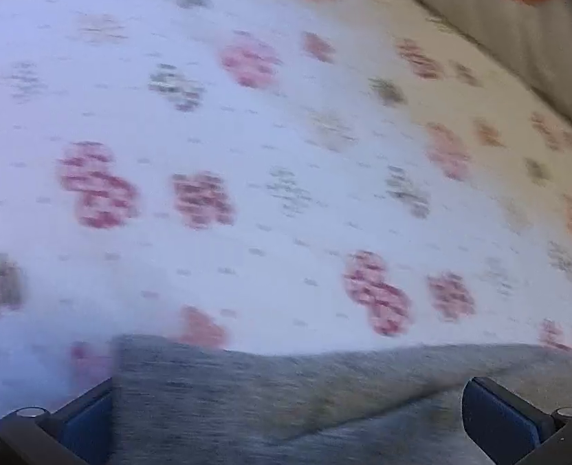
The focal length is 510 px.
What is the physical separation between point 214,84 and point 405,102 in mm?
106

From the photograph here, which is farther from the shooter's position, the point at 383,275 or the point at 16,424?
the point at 383,275

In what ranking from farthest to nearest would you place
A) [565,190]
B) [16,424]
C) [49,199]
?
1. [565,190]
2. [49,199]
3. [16,424]

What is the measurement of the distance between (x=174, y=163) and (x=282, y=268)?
54 millimetres

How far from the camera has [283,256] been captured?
0.179 metres

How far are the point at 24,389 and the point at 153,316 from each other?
0.149 feet

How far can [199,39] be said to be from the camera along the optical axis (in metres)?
0.212

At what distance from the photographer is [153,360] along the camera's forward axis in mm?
131

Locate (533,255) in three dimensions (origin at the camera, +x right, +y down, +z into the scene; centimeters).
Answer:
(13.1, 1.1, 24.6)

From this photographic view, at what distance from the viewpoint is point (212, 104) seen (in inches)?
7.77

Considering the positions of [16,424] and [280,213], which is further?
[280,213]

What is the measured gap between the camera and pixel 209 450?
0.400 feet

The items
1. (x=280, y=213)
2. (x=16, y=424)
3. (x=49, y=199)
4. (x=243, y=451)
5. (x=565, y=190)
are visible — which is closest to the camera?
(x=16, y=424)

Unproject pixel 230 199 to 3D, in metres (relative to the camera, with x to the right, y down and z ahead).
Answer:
(-0.020, -0.012, 0.180)

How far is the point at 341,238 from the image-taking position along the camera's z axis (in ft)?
0.638

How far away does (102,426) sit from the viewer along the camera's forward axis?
10.9cm

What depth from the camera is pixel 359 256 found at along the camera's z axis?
19.4cm

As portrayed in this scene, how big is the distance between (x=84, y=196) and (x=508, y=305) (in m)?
0.187

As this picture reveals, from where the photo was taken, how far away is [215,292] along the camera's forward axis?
6.34 inches

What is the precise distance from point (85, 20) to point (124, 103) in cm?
5.0

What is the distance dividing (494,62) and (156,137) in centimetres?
26.4

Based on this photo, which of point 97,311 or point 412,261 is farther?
point 412,261

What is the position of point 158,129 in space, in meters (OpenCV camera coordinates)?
(-0.047, -0.038, 0.180)
